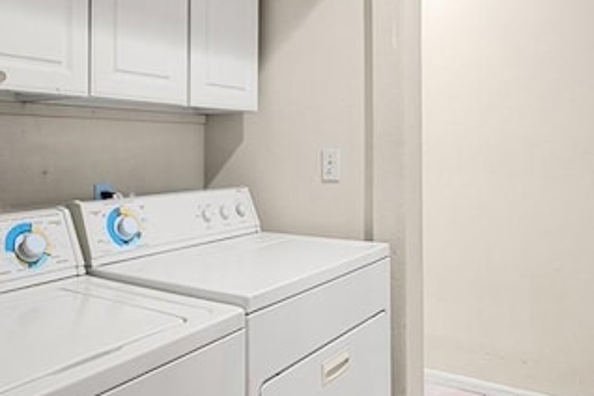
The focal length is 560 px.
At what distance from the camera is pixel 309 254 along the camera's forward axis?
5.42 feet

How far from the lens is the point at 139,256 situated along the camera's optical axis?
1594 mm

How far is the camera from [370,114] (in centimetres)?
187

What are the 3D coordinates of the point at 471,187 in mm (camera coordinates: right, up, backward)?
(884, 60, -2829)

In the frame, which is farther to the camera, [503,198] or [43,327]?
[503,198]

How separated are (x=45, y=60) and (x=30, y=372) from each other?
31.0 inches

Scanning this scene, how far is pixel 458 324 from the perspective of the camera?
293 cm

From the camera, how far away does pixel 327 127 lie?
1967 mm

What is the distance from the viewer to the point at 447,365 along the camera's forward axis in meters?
2.99

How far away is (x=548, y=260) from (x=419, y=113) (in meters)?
1.21

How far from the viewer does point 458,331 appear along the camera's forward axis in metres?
2.94

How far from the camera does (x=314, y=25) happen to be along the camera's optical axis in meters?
1.95

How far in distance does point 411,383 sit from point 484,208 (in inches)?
45.8

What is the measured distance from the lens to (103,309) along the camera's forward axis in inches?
46.4

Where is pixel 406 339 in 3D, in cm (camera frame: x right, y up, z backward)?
(36, -46, -188)

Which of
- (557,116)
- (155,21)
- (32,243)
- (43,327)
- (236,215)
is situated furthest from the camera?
(557,116)

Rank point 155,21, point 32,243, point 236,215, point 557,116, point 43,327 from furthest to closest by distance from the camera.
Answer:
point 557,116 → point 236,215 → point 155,21 → point 32,243 → point 43,327

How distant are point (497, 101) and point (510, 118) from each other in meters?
0.10

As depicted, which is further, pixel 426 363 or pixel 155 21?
pixel 426 363

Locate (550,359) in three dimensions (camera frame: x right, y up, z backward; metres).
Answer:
(1.20, -0.75, -2.71)

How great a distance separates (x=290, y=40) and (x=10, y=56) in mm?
1026

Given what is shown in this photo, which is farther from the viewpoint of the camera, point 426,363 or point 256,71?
point 426,363

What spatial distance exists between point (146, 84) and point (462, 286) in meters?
1.99
